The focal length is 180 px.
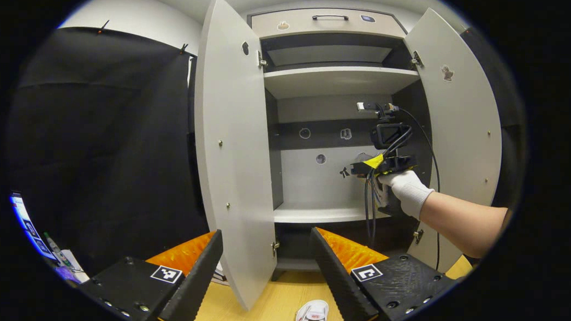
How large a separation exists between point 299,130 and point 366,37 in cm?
46.4

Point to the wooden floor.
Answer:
[260, 313]

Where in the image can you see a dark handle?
(329, 17)

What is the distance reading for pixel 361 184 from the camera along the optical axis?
0.640 metres

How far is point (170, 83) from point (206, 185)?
94.7 cm

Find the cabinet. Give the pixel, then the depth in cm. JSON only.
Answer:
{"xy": [337, 80], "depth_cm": 44.9}

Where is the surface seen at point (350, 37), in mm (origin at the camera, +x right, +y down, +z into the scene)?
(213, -421, 380)

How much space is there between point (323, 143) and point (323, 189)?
19.9 cm

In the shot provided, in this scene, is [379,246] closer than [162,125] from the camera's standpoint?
Yes

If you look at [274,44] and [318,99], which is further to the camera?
[318,99]

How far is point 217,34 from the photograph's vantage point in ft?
0.617

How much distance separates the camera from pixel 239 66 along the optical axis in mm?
270

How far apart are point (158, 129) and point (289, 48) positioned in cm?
76.1

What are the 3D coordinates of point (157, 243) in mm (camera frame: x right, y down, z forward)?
(-677, 527, 650)

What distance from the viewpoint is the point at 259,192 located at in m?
0.358

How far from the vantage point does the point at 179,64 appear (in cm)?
77.2

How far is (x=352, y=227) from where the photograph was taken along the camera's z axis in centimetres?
62.5

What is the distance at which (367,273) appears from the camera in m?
0.068

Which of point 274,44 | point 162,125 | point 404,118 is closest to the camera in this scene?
point 274,44

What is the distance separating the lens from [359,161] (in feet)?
2.045
